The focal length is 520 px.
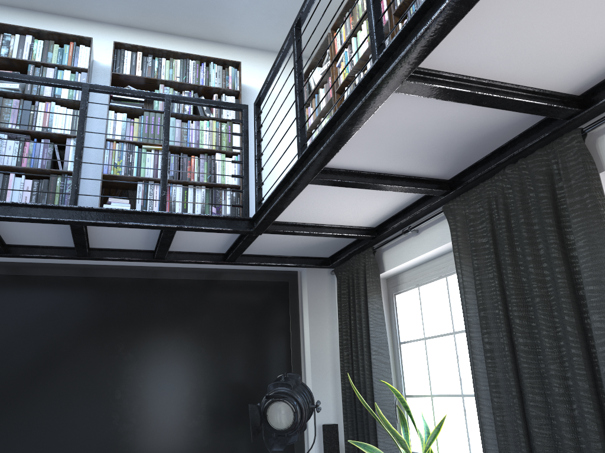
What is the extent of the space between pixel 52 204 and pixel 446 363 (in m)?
2.47

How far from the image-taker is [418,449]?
3333mm

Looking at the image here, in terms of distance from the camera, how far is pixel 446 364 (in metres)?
3.11

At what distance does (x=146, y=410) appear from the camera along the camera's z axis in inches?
147

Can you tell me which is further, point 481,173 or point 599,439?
point 481,173

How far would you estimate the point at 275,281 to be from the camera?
438 cm

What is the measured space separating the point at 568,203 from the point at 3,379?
3.59 m

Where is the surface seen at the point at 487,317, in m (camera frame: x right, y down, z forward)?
(0.85, 0.51, 2.41)

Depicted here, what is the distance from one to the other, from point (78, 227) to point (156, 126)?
3.96ft

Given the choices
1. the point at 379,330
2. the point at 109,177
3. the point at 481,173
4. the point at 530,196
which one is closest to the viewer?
the point at 530,196

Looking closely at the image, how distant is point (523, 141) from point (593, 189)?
1.56ft

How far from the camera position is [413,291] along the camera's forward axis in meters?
3.52

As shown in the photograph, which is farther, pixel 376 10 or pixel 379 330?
pixel 379 330

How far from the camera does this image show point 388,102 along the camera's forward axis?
2038 millimetres

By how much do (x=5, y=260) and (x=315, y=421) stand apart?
8.00 ft

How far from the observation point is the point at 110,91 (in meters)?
3.34

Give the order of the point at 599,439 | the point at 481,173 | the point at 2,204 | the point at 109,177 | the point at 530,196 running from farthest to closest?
the point at 109,177
the point at 2,204
the point at 481,173
the point at 530,196
the point at 599,439

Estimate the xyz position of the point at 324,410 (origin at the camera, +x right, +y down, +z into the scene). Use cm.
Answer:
(17, 159, 404)

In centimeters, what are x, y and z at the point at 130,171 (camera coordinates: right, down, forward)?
(-127, -25, 388)

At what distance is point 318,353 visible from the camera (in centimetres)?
418

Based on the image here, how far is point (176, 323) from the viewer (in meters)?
4.01

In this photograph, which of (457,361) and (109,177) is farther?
(109,177)

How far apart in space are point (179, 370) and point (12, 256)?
4.69 feet
